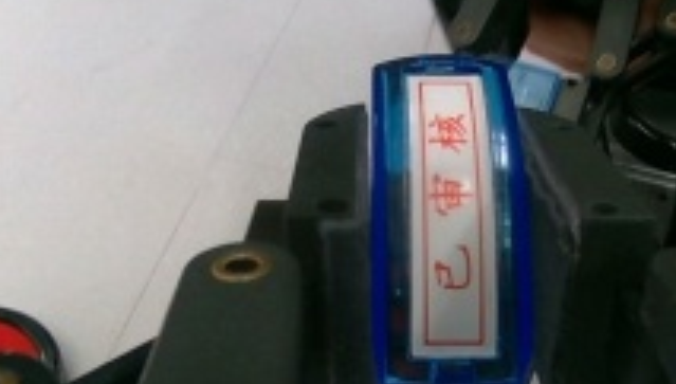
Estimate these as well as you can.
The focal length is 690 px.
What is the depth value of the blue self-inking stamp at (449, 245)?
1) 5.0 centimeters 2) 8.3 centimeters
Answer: 2
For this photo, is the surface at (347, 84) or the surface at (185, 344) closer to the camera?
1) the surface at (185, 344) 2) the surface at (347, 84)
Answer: 1
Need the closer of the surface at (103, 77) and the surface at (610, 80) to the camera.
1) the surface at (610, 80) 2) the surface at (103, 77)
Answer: 1
